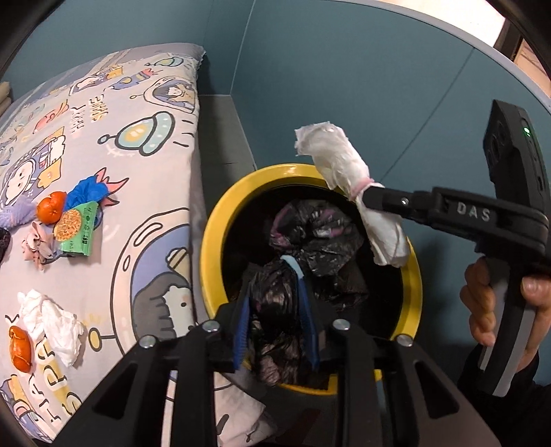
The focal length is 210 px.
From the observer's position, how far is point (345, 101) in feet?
1.378

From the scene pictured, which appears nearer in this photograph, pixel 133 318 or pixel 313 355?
pixel 313 355

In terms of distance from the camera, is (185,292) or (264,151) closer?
(185,292)

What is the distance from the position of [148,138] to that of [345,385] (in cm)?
44.3

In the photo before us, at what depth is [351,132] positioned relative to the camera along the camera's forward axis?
1.414ft

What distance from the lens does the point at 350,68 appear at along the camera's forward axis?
371 millimetres

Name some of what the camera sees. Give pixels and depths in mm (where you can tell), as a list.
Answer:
- yellow-rimmed bin [214,241]: 186 mm
- orange peel [52,210]
- crumpled white tissue [52,320]
- crumpled black plastic bag [310,237]: 127 mm
- green snack packet [78,230]
- bed [103,113]

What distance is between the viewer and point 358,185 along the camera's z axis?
0.549ft

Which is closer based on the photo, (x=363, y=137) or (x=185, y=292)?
(x=185, y=292)

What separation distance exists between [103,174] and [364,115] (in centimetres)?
52.3

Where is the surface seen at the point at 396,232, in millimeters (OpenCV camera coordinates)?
(97, -1, 151)

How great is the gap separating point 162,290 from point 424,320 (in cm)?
43.0

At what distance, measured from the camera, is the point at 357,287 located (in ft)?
0.412

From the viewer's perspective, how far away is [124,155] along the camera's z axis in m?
0.287

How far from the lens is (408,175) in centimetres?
31.8

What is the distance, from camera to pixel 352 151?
0.169 m

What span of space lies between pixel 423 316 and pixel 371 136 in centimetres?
37.6

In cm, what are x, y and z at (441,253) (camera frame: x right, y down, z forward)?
(27.6, 3.2, 27.2)
